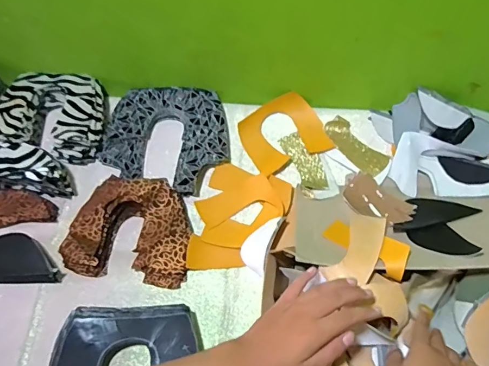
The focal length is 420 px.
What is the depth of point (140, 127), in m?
0.650
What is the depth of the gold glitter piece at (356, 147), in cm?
66.8
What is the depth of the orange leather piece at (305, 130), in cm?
68.0
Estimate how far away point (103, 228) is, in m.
0.576
